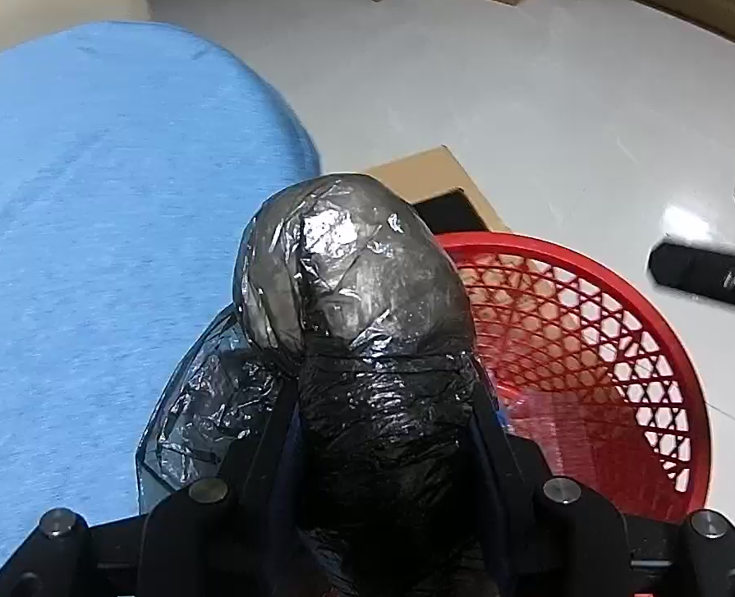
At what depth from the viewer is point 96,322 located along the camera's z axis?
23.4 cm

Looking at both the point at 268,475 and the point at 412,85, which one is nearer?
the point at 268,475

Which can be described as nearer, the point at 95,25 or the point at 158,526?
the point at 158,526

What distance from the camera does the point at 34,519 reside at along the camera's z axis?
0.178 metres

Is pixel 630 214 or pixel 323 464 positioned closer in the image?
pixel 323 464

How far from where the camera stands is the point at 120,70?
15.12 inches

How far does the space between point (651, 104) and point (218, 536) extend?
1549mm

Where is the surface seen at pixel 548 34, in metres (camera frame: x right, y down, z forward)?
(0.615, -0.884, 1.455)

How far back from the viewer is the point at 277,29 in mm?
1618

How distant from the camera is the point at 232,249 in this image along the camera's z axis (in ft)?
0.824

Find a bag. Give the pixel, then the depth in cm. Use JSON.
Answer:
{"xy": [371, 345], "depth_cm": 10.0}

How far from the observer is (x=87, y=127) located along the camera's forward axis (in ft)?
1.102

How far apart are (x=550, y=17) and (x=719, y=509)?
163.5 cm

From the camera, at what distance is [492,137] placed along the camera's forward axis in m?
1.180

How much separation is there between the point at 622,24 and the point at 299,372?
6.445 ft

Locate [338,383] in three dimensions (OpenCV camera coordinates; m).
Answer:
(-0.006, 0.017, 0.099)

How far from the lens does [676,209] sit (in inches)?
39.58

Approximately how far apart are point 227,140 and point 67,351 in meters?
0.162
